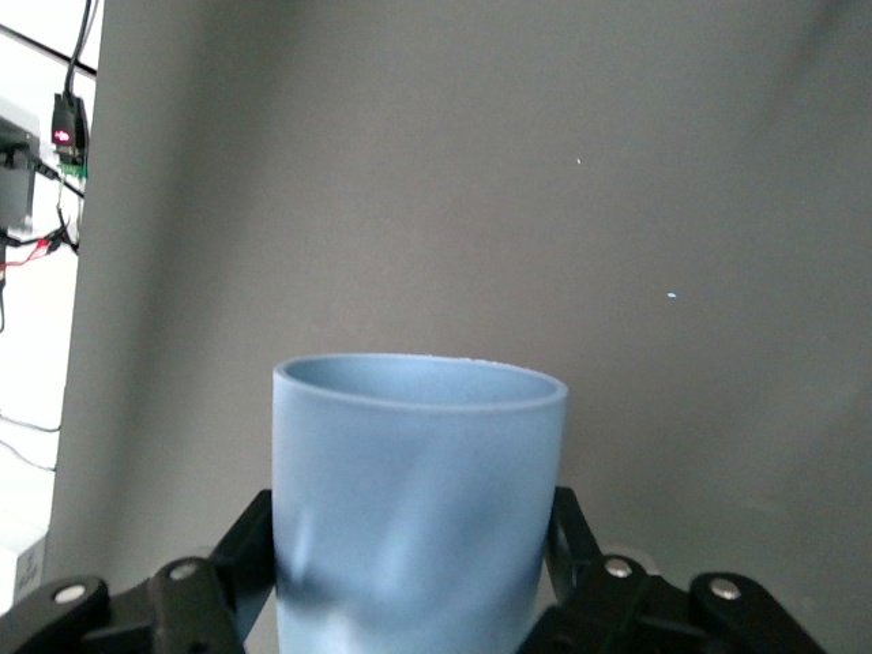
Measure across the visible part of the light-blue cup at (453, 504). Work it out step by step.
True span ≈ 6.7 cm
Opposite edges: (274, 504), (551, 504)
Span in the image = 551 − 274 = 277 px
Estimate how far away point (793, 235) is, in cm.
47.0
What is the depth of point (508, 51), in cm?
47.0
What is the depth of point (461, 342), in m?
0.58
